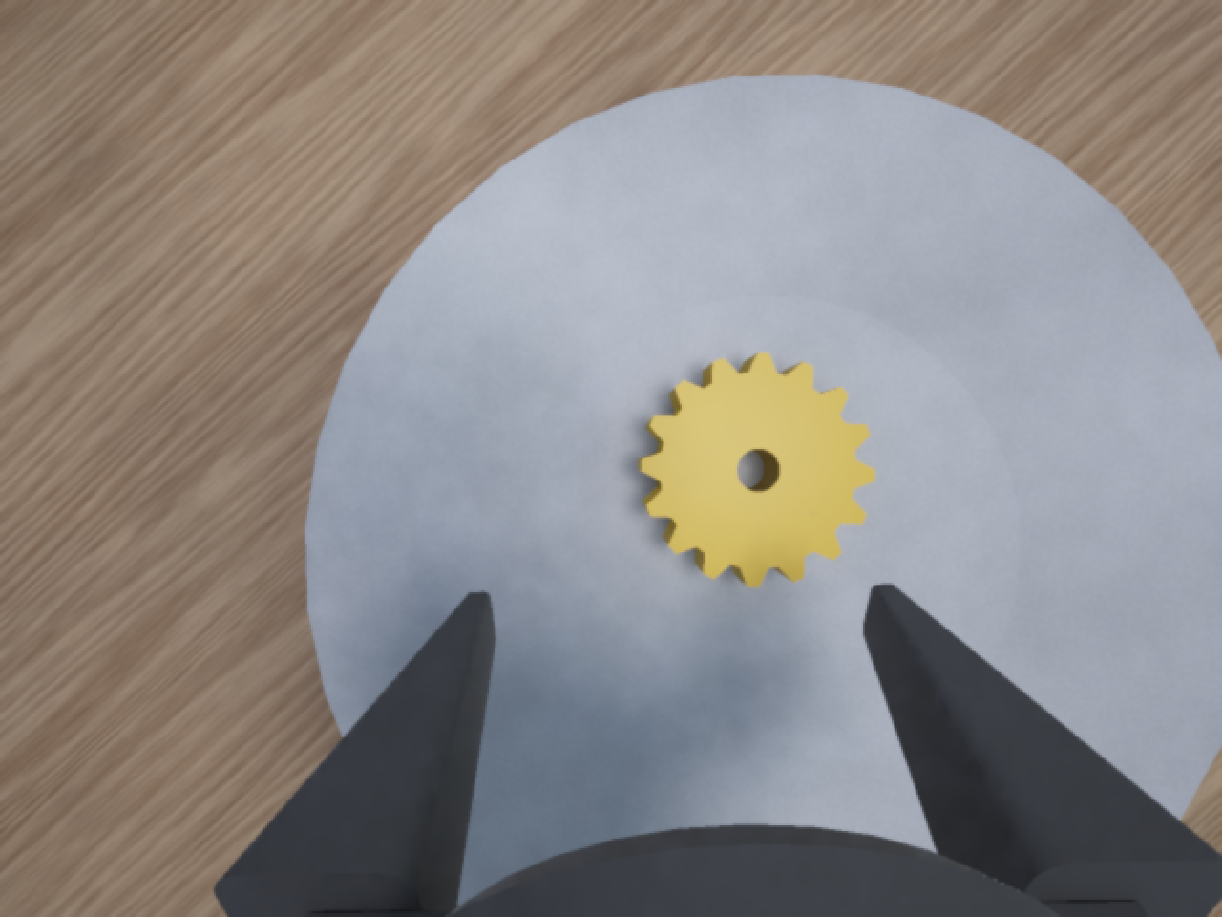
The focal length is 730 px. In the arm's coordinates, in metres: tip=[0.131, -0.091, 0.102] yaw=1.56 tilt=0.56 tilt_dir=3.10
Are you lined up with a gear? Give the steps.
Gear: at (787, 484)
Spot straight below the gripper: (655, 560)
Offset right in the picture ≈ 0.030 m
Offset up in the picture ≈ 0.019 m
Picture right, in the arm's axes = (cos(yaw), sin(yaw)) = (cos(1.56), sin(1.56)) = (0.011, 1.000)
Picture up, in the arm's axes = (-sin(yaw), cos(yaw)) = (-1.000, 0.011)
Move = offset right × picture right + offset up × picture up = 0.030 × (0.011, 1.000) + 0.019 × (-1.000, 0.011) = (-0.019, 0.030) m
New position = tip + move = (0.131, -0.091) + (-0.019, 0.030) = (0.112, -0.061) m
Distance to move = √((-0.019)² + 0.030²) = 0.036 m
Lined up (within 0.02 m)? 0.036 ≥ 0.02, so no
